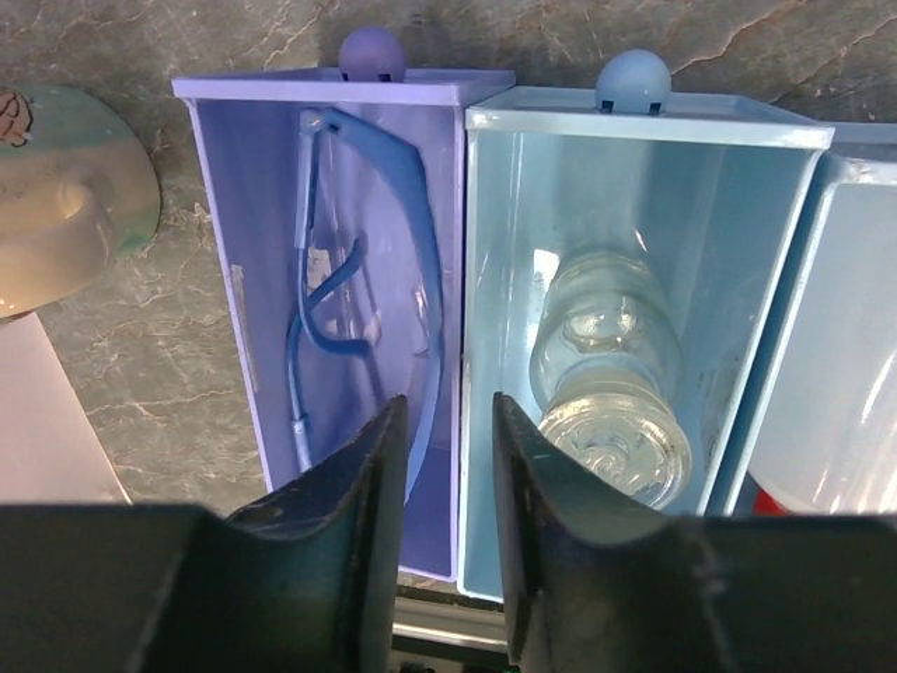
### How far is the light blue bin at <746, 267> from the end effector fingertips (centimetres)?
8.4 centimetres

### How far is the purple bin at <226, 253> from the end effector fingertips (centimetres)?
8.0 centimetres

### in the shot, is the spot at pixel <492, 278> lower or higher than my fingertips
higher

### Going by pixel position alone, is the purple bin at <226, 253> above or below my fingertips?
above

